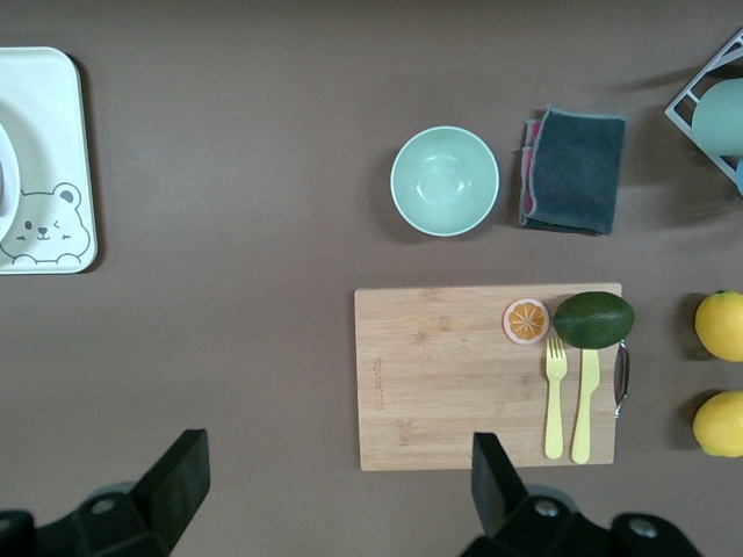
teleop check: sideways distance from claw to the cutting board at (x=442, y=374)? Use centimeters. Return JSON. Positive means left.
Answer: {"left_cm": -10.1}
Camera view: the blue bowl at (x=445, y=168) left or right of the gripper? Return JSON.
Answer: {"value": "right"}
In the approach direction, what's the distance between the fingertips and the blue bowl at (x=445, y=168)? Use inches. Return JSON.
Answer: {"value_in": 15.3}
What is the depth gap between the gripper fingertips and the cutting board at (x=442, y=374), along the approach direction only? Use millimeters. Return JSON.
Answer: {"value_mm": 392}
